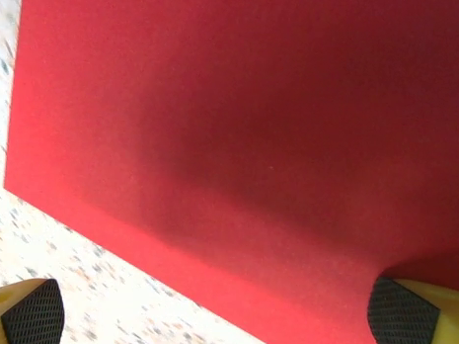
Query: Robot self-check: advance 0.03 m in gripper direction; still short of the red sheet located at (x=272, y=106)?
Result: Nope.
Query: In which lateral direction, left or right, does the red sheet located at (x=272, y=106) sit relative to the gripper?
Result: Right.
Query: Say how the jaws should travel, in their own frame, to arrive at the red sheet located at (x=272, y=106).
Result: 0.012 m right, 0.043 m up, 0.015 m forward.
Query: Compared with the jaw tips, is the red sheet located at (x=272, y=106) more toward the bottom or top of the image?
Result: Top.
